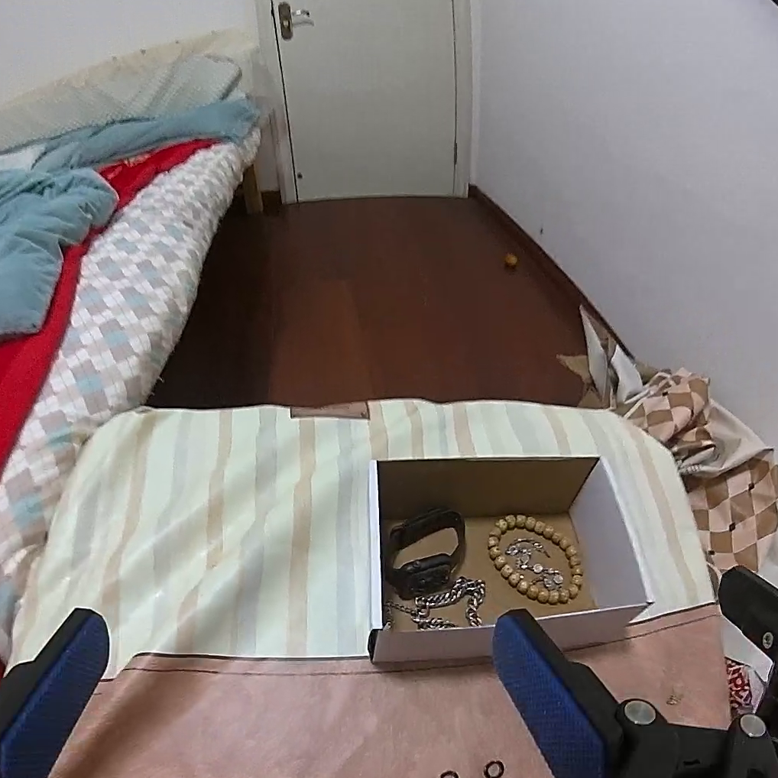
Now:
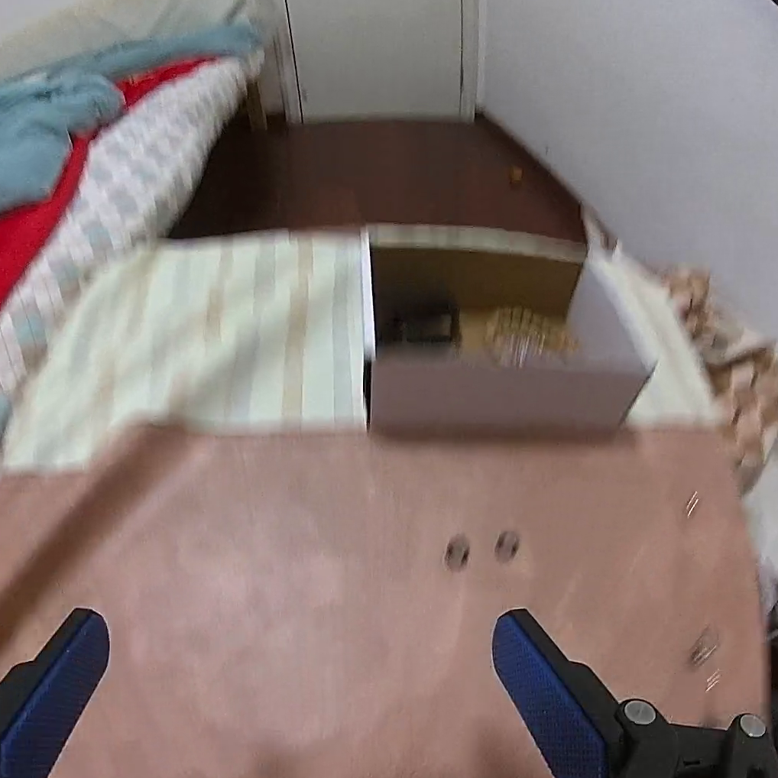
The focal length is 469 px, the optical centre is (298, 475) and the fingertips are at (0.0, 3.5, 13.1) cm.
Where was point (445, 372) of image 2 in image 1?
[448, 629]
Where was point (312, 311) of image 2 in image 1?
[315, 522]
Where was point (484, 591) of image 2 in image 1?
out of view
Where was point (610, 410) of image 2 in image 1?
[605, 632]
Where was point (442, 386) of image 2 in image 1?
[444, 637]
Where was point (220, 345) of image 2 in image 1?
[224, 565]
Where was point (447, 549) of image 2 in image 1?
[440, 777]
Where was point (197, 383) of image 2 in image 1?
[203, 617]
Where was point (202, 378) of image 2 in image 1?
[208, 610]
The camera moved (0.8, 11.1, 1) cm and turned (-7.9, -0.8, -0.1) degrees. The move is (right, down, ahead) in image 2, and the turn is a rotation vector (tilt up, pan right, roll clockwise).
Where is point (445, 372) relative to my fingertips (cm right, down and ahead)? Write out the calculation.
In image 1: (448, 629)
Lens distortion: too large to triangulate
Depth by eye ≈ 23.8 cm
Right of the camera ≈ 7.9 cm
Down from the camera ≈ -5.5 cm
Offset = (right, down, depth) - fingertips = (7.9, -5.5, 23.8) - (0.0, 3.5, 13.1) = (7.9, -9.0, 10.7) cm
Between the fingers? no
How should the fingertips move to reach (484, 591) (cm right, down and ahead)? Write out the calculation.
In image 1: out of view, so can't triangulate
Depth by eye ≈ 23.3 cm
Right of the camera ≈ 10.0 cm
Down from the camera ≈ 6.3 cm
Offset = (right, down, depth) - fingertips = (10.0, 6.3, 23.3) - (0.0, 3.5, 13.1) = (10.0, 2.8, 10.2) cm
Between the fingers? no
